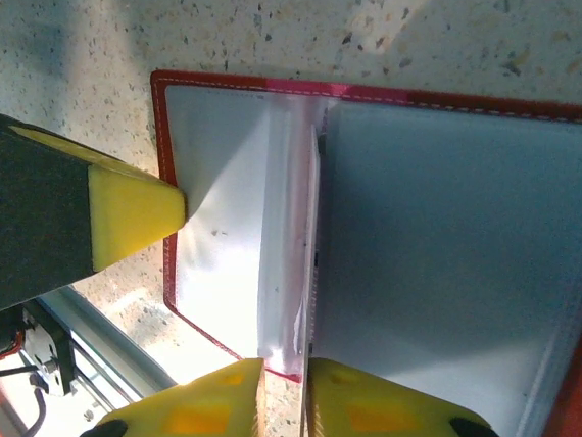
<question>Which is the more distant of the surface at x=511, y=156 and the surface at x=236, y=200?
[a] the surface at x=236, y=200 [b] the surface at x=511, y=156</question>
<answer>[a]</answer>
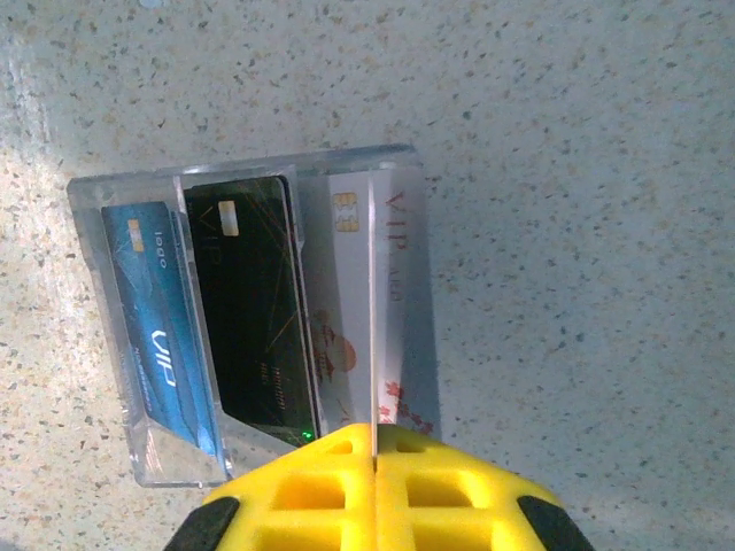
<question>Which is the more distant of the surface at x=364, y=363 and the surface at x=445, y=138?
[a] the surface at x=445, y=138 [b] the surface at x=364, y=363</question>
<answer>[a]</answer>
